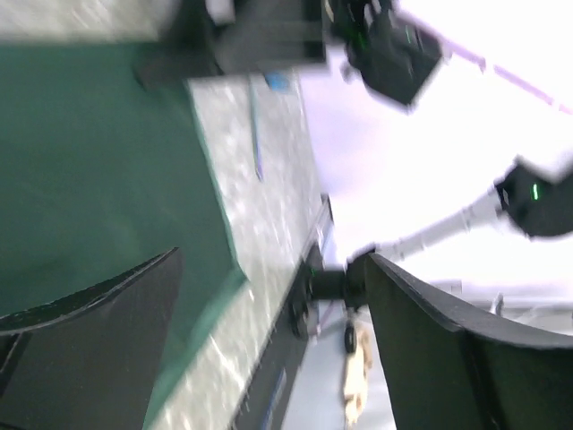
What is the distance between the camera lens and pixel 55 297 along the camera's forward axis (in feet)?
0.596

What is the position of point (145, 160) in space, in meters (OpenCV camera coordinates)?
(-0.102, -0.041, 0.255)

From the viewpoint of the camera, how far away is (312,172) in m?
0.744

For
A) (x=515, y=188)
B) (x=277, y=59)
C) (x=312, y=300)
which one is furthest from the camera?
(x=312, y=300)

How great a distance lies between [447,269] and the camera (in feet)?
2.794

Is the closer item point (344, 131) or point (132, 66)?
point (132, 66)

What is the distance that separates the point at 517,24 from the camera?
60.7cm

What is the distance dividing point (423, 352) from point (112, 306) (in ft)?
0.262

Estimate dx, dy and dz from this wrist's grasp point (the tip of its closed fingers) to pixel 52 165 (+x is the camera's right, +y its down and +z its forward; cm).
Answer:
(-11.9, -4.6, 3.7)

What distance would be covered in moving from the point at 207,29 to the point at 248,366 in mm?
342

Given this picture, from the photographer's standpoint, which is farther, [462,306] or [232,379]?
[232,379]

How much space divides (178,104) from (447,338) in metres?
0.288

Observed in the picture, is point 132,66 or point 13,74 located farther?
point 132,66

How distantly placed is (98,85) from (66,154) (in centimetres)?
5.4

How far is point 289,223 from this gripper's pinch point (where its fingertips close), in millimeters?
422

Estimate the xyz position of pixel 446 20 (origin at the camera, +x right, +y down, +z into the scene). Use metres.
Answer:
(0.293, -0.358, 0.630)

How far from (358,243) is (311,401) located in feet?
1.344

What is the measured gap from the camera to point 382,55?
0.307 meters

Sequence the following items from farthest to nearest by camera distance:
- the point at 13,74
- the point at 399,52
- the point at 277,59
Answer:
1. the point at 399,52
2. the point at 277,59
3. the point at 13,74

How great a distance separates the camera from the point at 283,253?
1.744 ft

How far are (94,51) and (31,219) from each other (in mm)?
117

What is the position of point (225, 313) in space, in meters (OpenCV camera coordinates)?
(-0.061, 0.097, 0.354)

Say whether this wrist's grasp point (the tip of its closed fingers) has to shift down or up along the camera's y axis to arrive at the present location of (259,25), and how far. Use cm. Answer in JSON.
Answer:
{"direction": "up", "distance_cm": 13.2}

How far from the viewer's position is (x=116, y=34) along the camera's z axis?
24.0cm

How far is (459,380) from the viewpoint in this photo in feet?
0.219

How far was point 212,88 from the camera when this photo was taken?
1.182 ft

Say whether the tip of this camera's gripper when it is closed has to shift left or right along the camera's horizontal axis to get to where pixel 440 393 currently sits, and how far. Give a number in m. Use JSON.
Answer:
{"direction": "right", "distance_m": 0.039}
